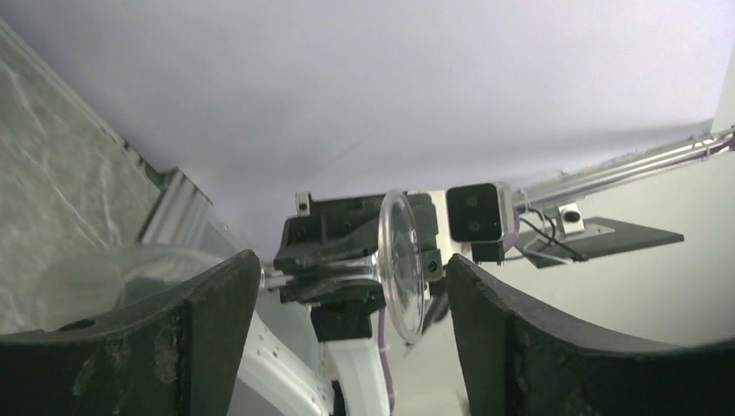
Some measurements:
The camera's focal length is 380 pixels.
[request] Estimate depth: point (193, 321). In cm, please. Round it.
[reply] Approx. 9 centimeters.
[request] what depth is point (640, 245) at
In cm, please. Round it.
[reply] Approx. 55 centimeters.
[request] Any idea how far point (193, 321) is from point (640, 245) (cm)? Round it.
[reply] Approx. 64 centimeters.
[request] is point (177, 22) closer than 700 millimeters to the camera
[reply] Yes.
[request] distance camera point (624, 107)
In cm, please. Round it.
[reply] Approx. 59 centimeters.
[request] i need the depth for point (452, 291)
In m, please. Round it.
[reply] Approx. 0.13 meters.
